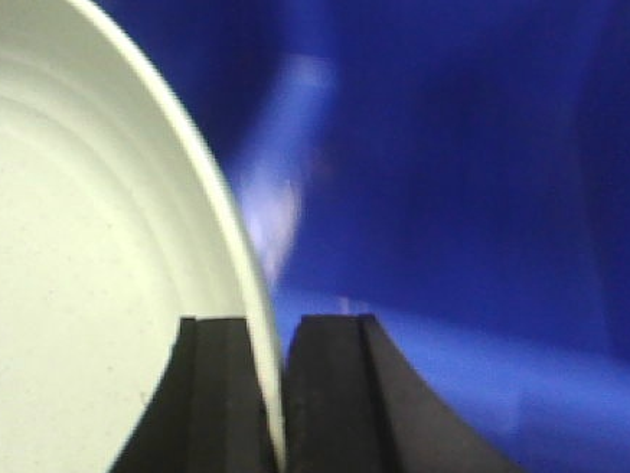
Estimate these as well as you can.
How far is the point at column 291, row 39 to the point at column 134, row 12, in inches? Roughly 9.9 in.
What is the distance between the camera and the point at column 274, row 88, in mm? Roughly 639 mm.
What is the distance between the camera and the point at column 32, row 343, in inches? Roughly 6.3 in.
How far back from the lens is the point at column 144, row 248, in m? Roughly 0.149 m.
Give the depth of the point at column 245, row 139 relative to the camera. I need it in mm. Roughly 582 mm.
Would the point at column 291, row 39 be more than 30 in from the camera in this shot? No.
